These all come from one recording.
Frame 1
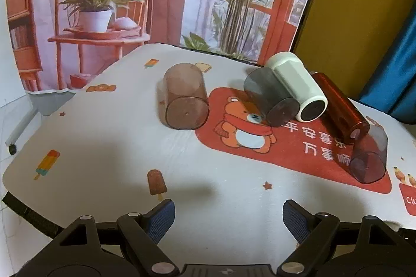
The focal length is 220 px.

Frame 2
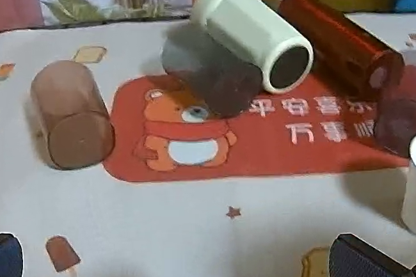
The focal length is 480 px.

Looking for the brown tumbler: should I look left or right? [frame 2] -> left
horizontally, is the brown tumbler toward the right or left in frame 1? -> right
